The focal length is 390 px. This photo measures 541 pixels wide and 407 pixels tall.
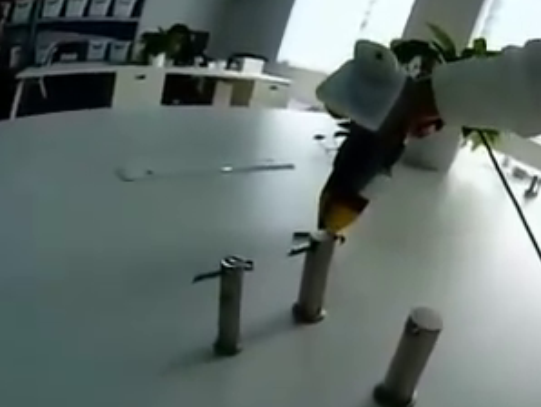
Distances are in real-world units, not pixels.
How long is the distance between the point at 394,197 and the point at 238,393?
0.465 meters

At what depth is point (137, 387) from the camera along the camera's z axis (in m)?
0.197

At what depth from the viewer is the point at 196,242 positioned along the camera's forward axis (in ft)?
1.202

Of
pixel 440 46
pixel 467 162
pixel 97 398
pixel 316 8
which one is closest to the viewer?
pixel 97 398

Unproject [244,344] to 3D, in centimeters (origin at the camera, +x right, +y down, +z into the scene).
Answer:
(-2.1, 9.0, 24.3)

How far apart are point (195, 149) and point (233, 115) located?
42.1 centimetres

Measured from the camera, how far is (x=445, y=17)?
249.7 centimetres

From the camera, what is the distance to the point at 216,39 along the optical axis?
17.145 feet

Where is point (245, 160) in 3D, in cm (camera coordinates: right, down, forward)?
(-4.3, -7.1, 64.5)

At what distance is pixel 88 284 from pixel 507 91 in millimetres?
370

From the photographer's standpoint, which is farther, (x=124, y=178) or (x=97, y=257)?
(x=124, y=178)

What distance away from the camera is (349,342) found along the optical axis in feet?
0.833

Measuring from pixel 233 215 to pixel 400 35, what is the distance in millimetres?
3062

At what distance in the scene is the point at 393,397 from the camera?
19.6cm

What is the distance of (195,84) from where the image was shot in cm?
387.0

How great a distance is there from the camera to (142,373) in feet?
0.681

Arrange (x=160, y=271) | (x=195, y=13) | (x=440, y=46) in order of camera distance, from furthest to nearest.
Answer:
(x=195, y=13)
(x=440, y=46)
(x=160, y=271)

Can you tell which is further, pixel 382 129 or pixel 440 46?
pixel 440 46

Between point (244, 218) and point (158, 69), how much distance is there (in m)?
2.624

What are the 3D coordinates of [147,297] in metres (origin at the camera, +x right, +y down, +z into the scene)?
(-0.096, 0.064, 0.277)

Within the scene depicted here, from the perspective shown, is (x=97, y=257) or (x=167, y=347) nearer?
(x=167, y=347)

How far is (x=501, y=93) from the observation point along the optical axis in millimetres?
270

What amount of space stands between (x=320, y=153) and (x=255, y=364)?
0.600m
